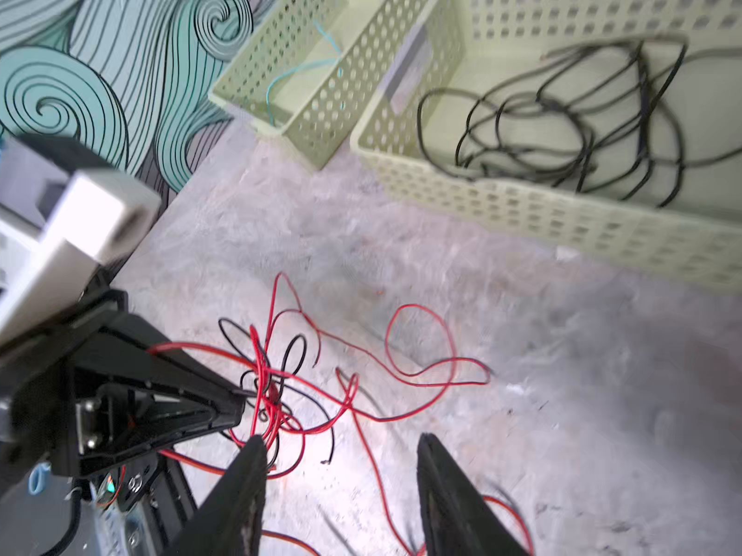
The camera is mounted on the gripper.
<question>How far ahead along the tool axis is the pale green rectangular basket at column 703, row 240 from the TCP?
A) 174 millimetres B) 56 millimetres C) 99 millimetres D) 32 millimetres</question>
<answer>C</answer>
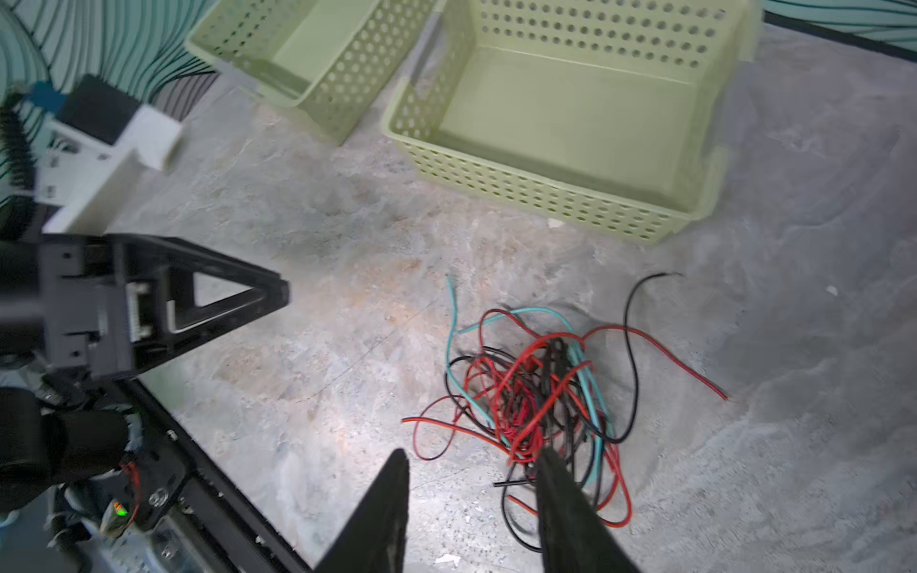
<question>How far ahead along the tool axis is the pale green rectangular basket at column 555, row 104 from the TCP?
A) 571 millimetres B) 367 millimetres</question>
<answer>B</answer>
